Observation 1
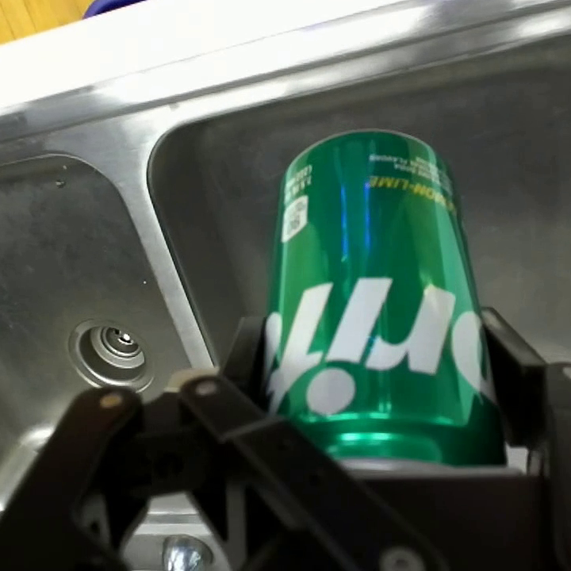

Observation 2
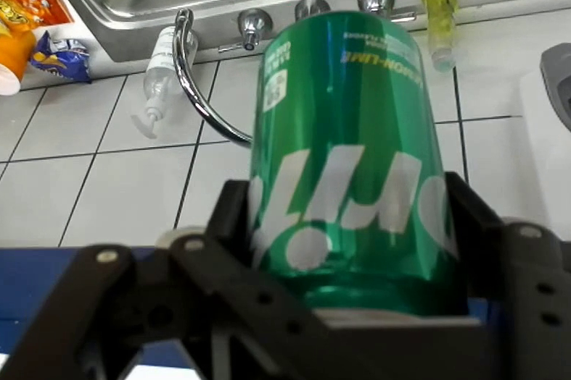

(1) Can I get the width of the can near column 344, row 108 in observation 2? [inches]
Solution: 2.0 in
